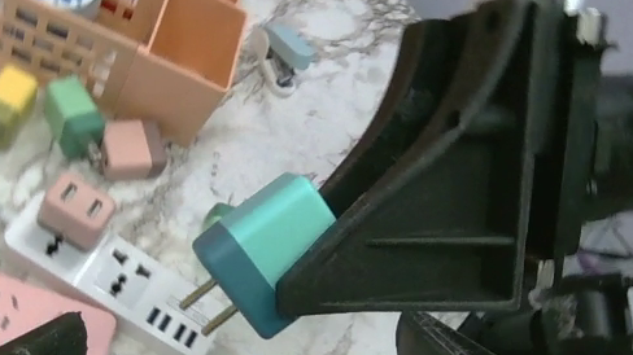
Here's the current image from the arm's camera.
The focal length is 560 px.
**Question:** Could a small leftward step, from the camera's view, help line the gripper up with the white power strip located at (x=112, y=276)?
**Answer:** Yes.

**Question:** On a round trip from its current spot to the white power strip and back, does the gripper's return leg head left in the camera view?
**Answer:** No.

